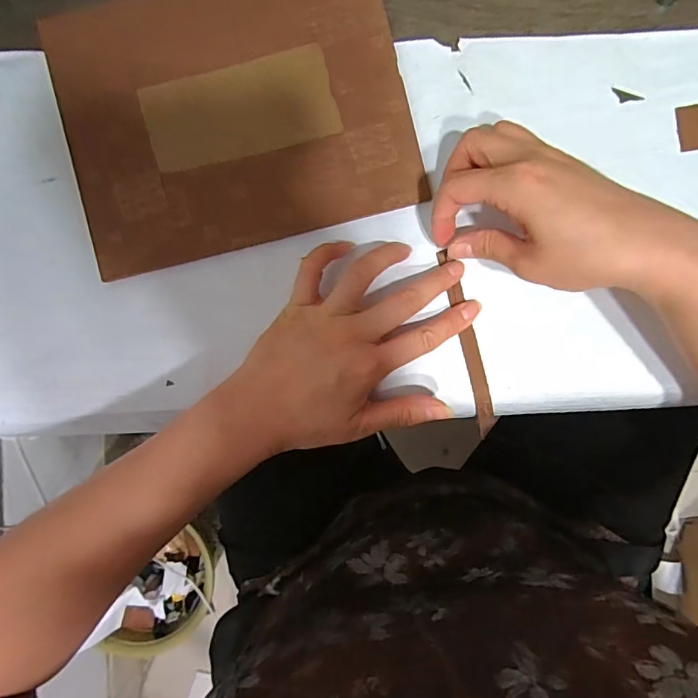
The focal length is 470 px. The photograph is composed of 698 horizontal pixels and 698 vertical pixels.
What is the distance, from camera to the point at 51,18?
1.097ft

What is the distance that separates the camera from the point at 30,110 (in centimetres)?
33.6

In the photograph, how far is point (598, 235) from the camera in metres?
0.235

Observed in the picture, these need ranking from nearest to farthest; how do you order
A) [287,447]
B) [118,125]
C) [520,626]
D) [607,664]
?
[607,664] < [520,626] < [287,447] < [118,125]

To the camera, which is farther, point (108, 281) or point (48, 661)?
point (108, 281)

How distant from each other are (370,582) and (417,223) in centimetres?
24.7

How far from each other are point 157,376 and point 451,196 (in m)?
0.233

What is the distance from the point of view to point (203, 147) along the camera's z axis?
1.086ft

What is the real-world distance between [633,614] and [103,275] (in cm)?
38.2

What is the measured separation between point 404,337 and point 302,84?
0.619ft

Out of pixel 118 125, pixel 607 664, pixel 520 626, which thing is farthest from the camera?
pixel 118 125

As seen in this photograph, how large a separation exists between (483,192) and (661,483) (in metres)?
0.343

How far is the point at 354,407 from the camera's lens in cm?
30.2

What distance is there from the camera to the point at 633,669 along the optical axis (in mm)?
213

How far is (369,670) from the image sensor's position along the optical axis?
23.0 cm

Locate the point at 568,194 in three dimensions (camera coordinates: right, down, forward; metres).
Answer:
(0.114, -0.080, 0.238)

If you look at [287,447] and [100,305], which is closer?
[287,447]

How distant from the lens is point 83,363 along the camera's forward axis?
341 millimetres

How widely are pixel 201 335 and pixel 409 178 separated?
0.593 feet

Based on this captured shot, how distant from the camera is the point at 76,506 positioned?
27.2cm

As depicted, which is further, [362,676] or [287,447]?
[287,447]

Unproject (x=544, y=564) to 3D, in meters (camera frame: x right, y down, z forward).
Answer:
(0.131, 0.143, 0.308)

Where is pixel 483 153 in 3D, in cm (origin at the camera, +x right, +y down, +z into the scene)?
(8.3, -12.0, 28.2)
